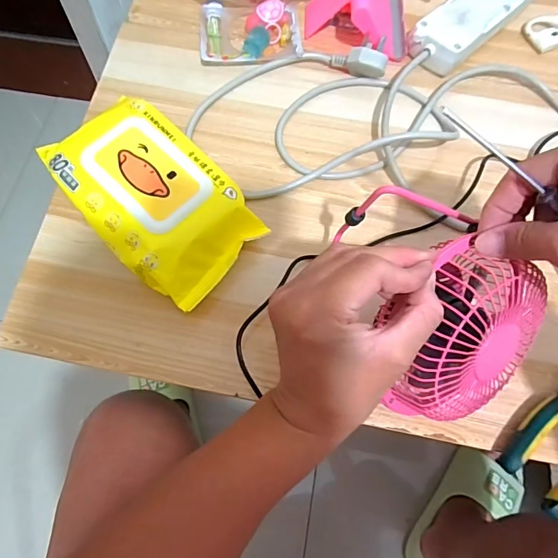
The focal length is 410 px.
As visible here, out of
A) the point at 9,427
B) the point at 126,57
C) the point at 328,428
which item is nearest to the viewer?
the point at 328,428

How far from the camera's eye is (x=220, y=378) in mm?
315

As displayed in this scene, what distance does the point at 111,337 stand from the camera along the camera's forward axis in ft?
1.053

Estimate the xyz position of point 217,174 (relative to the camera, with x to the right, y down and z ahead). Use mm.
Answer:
(-49, -81, 314)

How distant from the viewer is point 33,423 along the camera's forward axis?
38.36 inches

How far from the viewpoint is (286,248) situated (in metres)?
0.356

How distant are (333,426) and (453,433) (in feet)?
0.482

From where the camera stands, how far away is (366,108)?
409mm

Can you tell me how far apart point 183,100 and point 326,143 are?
149 mm

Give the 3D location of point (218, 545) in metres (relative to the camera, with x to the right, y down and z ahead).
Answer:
(-0.033, 0.145, 0.217)

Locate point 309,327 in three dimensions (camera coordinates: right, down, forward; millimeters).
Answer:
(14, 23, 188)

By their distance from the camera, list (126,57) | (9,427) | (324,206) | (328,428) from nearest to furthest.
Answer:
(328,428)
(324,206)
(126,57)
(9,427)

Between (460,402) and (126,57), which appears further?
(126,57)

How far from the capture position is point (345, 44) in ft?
1.434

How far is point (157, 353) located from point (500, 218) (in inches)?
9.97

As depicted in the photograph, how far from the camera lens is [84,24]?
0.829 metres

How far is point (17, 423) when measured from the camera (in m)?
0.945

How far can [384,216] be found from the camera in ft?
1.215

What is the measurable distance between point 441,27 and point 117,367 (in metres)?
0.431

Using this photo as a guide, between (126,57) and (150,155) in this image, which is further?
(126,57)

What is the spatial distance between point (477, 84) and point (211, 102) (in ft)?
0.889
